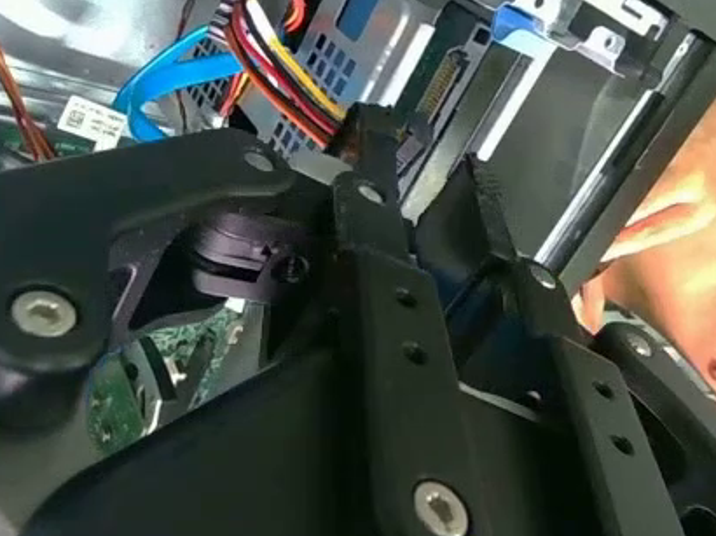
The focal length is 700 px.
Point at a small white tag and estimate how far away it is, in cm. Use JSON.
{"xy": [91, 121], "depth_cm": 24.9}
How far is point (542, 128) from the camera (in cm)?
25.9
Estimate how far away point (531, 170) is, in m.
0.26
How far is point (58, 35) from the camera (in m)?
0.28
